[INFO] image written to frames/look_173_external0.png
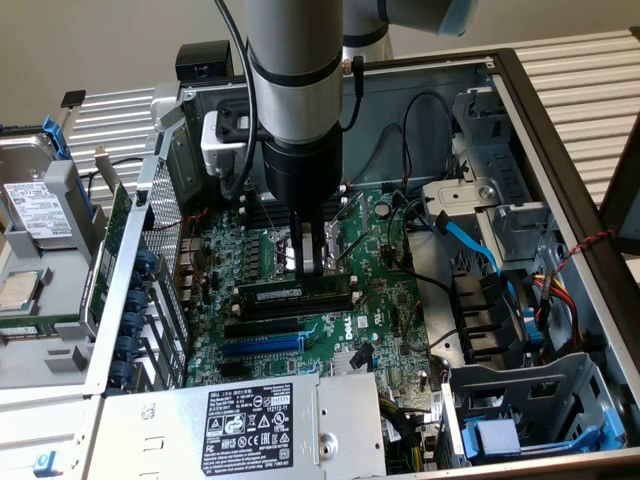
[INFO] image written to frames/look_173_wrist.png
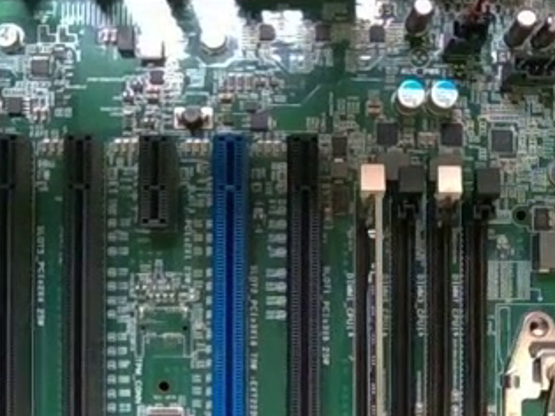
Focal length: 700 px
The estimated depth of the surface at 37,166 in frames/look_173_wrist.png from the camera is 205 millimeters.
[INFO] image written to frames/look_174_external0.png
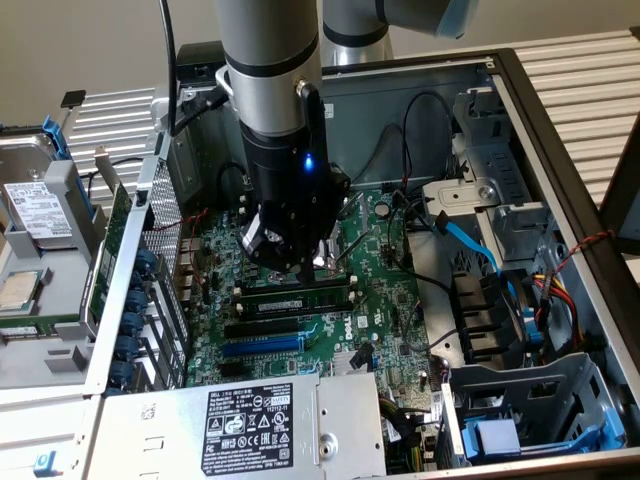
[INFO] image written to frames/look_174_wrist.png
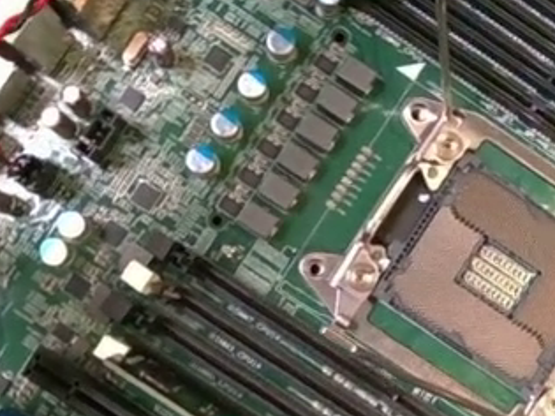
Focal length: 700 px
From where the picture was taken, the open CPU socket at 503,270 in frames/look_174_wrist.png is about 206 millimeters away.
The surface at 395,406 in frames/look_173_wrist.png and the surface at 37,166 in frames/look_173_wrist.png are 123 millimeters apart.
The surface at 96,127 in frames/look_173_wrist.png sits 207 millimeters from the camera.
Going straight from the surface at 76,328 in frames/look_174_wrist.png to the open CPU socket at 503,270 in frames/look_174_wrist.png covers 129 millimeters.
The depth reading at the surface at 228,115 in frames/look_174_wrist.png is 205 millimeters.
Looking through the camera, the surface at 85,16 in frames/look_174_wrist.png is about 203 millimeters away.
